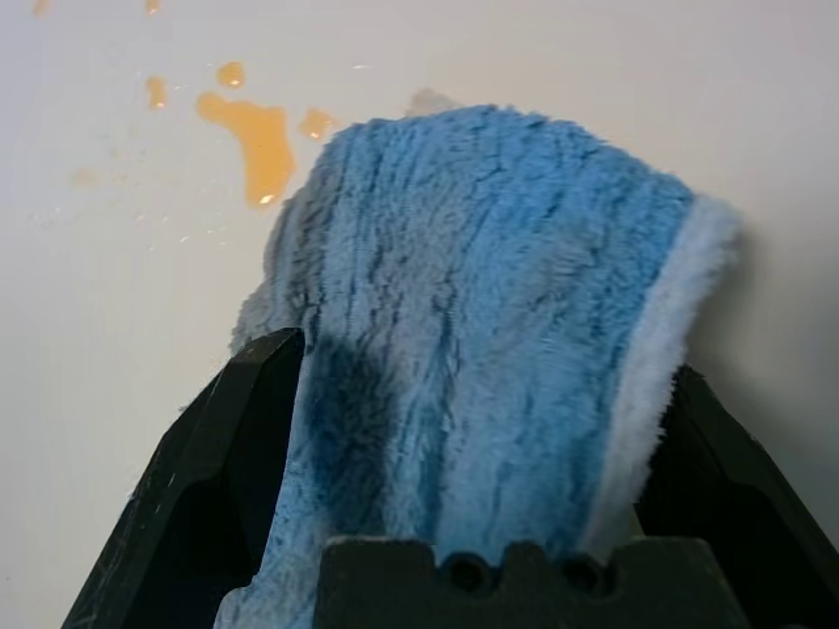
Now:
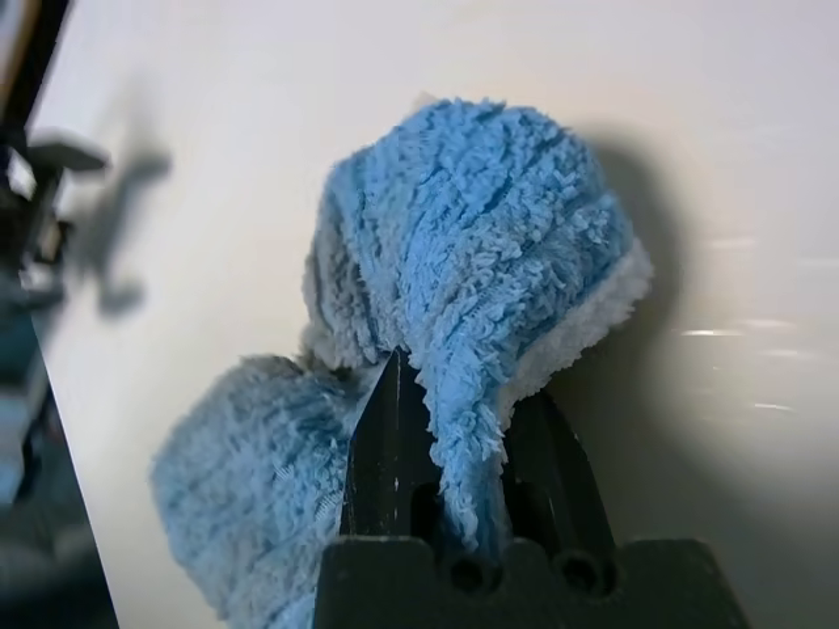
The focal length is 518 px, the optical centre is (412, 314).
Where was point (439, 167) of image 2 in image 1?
moved
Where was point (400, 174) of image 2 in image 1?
moved
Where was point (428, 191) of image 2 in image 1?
moved
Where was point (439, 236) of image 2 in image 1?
moved
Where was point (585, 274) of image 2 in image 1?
moved
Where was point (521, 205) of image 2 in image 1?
moved
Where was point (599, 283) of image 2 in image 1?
moved
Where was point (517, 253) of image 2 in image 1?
moved
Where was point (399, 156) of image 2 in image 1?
moved
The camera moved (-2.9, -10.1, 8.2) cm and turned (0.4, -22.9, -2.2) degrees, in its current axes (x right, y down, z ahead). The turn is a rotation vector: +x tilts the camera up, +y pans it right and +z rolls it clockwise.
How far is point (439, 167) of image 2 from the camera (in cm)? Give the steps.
Same point in image 1: it moved, so can't triangulate
Depth ≈ 10.2 cm
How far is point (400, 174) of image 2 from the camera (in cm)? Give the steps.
Same point in image 1: it moved, so can't triangulate
Depth ≈ 10.8 cm
